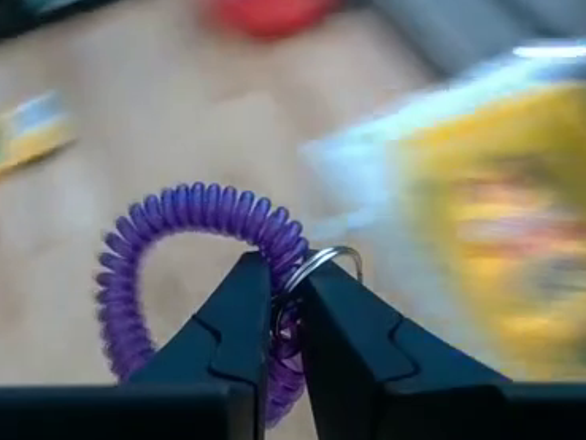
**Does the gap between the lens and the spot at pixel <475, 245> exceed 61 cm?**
No.

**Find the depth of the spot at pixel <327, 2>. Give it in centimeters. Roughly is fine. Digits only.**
57

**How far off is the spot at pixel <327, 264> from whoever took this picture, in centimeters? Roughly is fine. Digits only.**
10

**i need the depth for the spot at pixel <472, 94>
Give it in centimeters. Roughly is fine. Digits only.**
36

